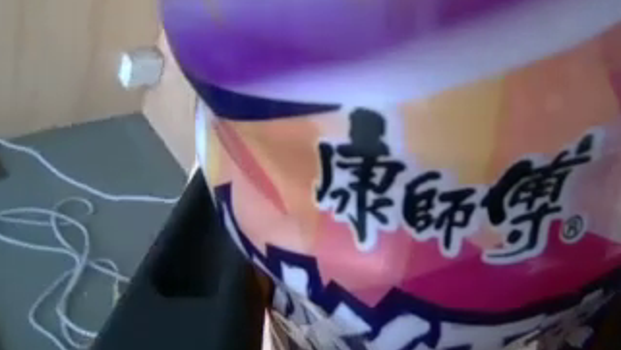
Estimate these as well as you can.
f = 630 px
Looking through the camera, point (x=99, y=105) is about 1.56 m away.
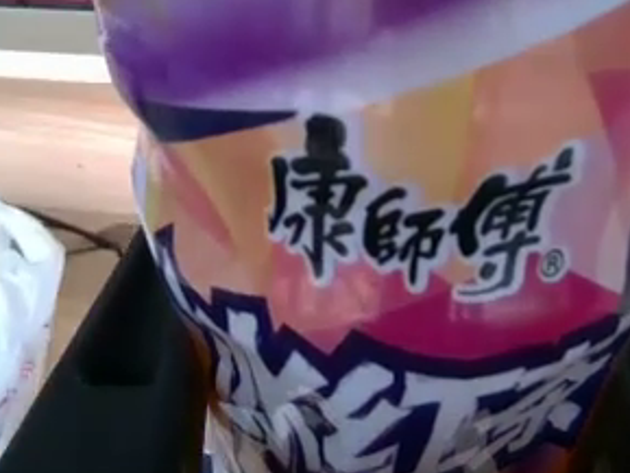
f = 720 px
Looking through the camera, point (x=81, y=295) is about 0.52 m away.
